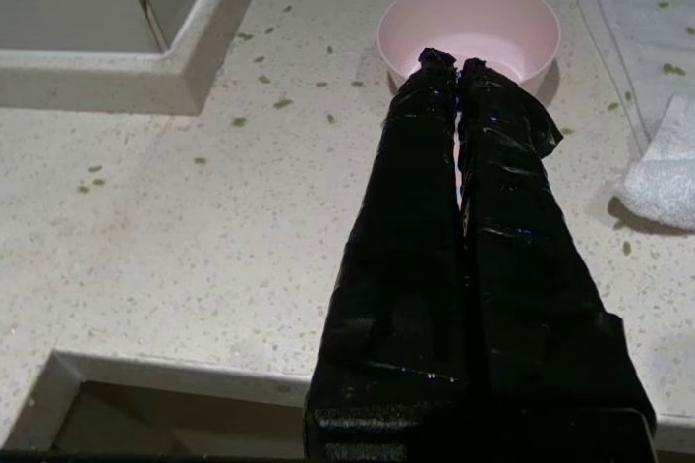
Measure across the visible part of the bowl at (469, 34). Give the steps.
Real size ≈ 12.0 cm
Edges: (377, 28), (560, 40)
Apparent size = sqrt((560 - 377)^2 + (40 - 28)^2) = 183 px
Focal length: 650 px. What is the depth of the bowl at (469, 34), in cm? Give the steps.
Depth = focal length * real size / apparent size = 650 * 12.0 / 183 = 42.6 cm
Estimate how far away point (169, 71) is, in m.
0.416
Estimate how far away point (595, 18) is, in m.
0.483
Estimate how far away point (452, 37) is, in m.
0.463
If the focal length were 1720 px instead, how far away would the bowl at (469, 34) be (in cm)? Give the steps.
Depth = focal length * real size / apparent size = 1720 * 12.0 / 183 = 112.8 cm
